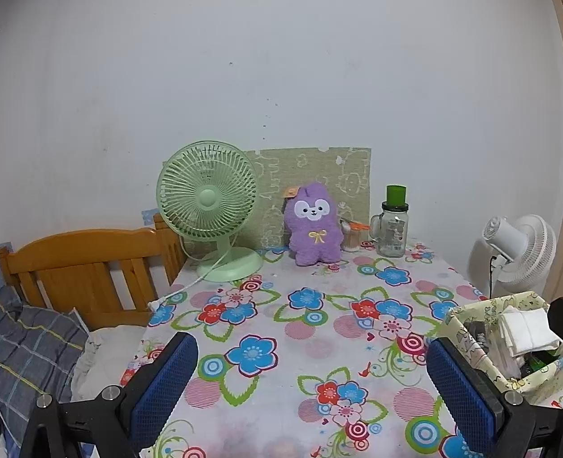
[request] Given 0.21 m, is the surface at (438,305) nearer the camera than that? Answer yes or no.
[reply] no
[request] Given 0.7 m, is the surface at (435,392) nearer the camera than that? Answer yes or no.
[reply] yes
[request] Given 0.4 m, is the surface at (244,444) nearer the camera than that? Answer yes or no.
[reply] yes
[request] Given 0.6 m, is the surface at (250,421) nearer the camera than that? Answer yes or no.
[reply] yes
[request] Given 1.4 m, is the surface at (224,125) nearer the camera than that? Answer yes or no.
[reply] yes
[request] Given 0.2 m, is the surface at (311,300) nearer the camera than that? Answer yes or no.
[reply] no
